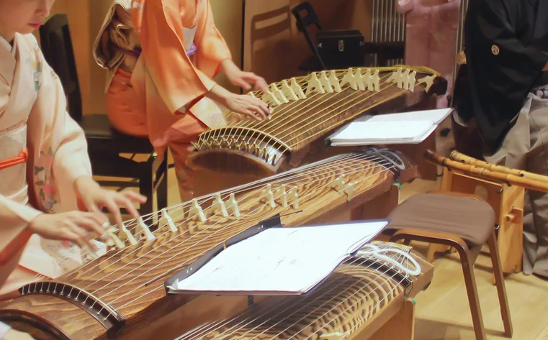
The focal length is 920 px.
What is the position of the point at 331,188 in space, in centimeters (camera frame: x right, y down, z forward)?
(17, 5, 277)

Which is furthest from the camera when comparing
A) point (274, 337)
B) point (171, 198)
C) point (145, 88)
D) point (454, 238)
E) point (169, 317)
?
point (171, 198)

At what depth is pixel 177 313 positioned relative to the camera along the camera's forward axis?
85.6 inches

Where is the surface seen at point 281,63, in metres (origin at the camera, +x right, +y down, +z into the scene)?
(0.05, -0.69, 6.01)

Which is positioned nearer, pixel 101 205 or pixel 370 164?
pixel 101 205

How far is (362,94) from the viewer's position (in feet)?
12.1

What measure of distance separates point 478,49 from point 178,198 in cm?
172

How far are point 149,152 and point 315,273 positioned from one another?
210 cm

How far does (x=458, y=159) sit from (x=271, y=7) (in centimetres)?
226

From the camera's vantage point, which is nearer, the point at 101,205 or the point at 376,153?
the point at 101,205

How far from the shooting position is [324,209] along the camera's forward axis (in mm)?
2614

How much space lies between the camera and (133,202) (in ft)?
7.00

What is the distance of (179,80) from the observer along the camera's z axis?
142 inches

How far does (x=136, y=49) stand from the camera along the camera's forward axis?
3.86 meters

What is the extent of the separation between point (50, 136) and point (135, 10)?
1353 millimetres

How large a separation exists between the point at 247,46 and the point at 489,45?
1773mm

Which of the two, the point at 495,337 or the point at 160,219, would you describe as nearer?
the point at 160,219

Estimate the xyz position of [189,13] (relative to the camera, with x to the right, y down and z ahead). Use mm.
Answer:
(-349, -651, 3796)

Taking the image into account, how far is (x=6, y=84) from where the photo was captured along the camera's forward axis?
2.32m

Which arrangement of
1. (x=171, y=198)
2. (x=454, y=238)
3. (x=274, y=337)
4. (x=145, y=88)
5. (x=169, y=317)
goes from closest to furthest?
(x=274, y=337) → (x=169, y=317) → (x=454, y=238) → (x=145, y=88) → (x=171, y=198)

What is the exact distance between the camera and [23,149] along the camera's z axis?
244cm

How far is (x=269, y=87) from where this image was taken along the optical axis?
367cm

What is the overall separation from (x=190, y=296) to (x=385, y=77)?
230 centimetres
